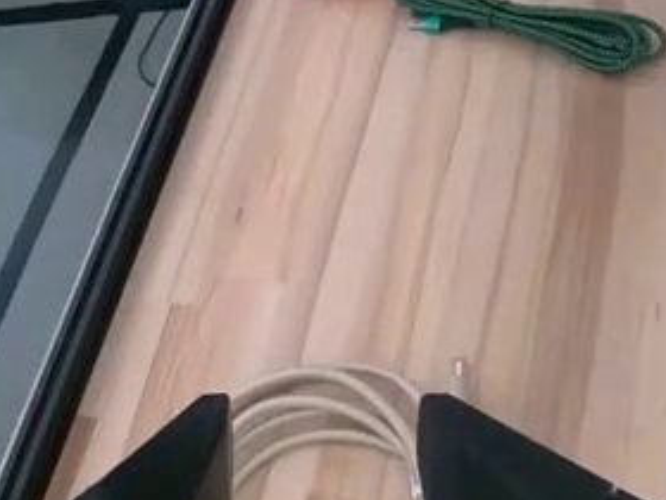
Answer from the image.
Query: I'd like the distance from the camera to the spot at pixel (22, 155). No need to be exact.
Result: ~77 inches
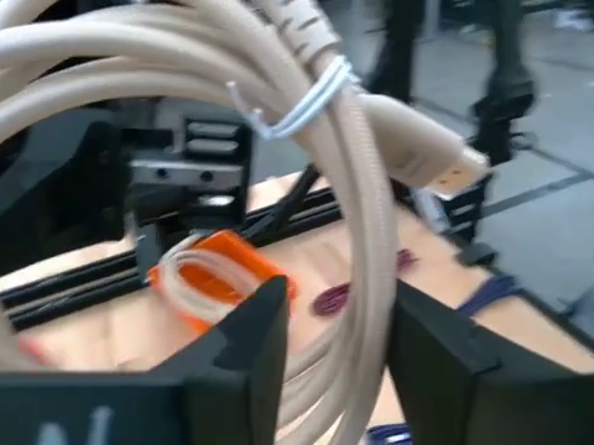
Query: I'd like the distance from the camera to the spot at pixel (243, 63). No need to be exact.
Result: ~4 inches
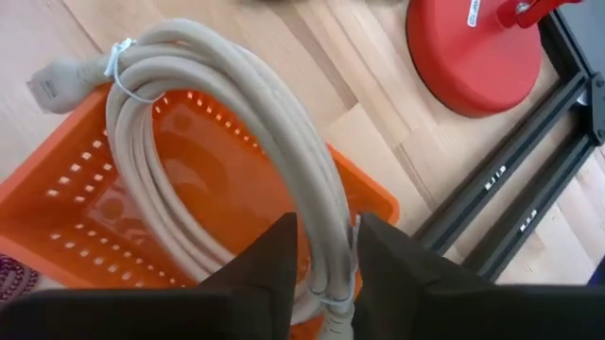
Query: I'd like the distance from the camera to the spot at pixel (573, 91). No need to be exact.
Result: ~13 inches
